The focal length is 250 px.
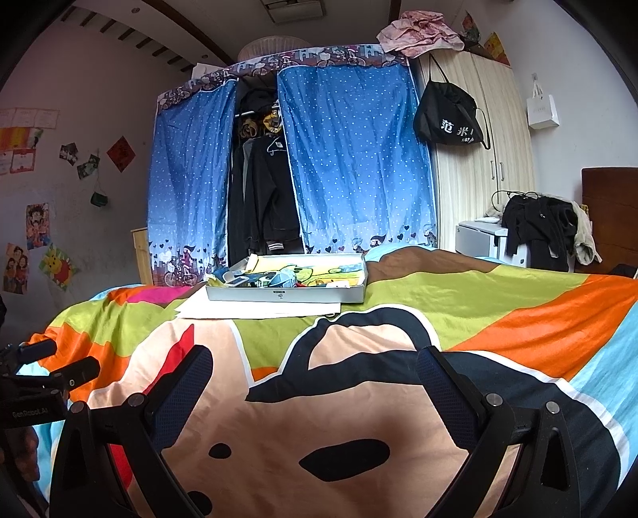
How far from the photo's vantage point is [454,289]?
44.5 cm

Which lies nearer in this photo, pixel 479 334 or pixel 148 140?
pixel 479 334

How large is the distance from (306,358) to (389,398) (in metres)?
0.14

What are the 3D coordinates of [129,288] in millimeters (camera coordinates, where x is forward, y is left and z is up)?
(789, 755, -43)

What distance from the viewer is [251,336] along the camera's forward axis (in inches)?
16.34

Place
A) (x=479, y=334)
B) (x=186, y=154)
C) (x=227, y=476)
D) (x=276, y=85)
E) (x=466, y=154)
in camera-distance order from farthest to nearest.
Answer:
(x=186, y=154)
(x=276, y=85)
(x=466, y=154)
(x=479, y=334)
(x=227, y=476)

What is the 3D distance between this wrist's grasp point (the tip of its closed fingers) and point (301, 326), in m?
0.30

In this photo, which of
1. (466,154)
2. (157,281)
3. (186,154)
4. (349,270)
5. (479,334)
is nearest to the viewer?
(479,334)

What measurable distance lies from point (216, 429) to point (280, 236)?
43.83 inches

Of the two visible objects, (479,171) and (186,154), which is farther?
(186,154)

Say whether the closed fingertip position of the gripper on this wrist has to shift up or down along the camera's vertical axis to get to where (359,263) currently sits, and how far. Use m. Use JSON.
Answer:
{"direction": "up", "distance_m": 0.074}

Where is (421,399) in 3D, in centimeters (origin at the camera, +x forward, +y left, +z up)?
(26.6, -13.7, -15.7)

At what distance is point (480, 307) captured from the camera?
1.211 feet

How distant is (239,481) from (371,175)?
1.16 m

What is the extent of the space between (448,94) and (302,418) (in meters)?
1.29

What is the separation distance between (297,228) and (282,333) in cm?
94.4

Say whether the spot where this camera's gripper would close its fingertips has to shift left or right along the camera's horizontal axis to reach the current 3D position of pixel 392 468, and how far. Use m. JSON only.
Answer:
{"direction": "right", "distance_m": 0.081}

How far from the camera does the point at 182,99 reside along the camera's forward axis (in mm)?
1053

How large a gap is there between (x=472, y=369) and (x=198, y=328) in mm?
487

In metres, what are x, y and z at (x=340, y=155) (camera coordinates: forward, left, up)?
(1.062, -0.120, 0.583)

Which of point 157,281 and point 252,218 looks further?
point 157,281

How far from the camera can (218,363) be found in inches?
15.39

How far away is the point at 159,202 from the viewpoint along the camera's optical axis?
4.084 feet

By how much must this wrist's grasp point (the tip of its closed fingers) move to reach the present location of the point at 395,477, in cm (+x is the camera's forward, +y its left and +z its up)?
(5.0, -8.1, -16.8)

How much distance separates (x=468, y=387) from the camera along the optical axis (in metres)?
0.07

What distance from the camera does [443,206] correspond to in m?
1.06

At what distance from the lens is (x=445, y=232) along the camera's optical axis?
1.10m
